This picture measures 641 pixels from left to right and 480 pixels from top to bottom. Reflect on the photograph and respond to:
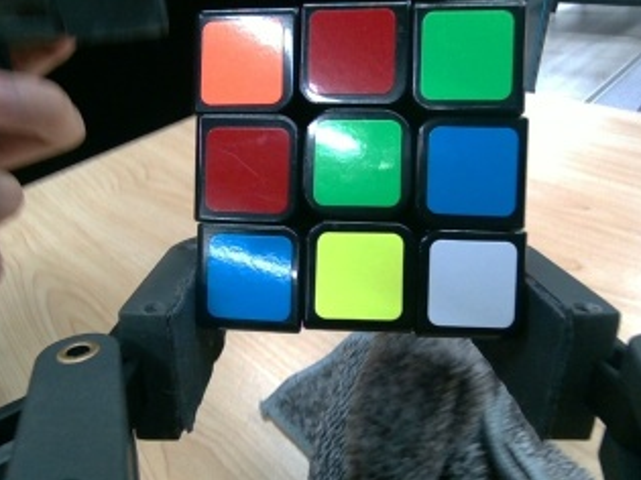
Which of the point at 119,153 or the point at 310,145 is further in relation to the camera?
the point at 119,153

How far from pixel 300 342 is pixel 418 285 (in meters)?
0.170

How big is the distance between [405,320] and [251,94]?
4.8 cm

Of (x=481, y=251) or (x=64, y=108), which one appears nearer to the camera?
(x=481, y=251)

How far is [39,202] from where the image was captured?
15.24 inches

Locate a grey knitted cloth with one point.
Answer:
(408, 399)

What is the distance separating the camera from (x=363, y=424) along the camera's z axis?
16.6cm

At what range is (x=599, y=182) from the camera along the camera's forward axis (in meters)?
0.331

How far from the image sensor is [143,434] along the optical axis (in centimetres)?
7.4

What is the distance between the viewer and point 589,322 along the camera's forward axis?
2.63 inches

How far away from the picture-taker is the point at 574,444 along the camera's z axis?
0.593 ft

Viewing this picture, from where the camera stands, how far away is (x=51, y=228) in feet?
1.148

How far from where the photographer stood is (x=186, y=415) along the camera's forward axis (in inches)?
2.95

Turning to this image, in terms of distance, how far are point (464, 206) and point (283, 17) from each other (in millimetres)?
45

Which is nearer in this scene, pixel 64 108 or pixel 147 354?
pixel 147 354

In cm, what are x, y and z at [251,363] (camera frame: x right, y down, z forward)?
(-3.6, 6.4, 22.8)

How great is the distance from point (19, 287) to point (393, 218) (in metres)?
0.310

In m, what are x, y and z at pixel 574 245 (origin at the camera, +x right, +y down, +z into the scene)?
(0.158, 0.003, 0.278)
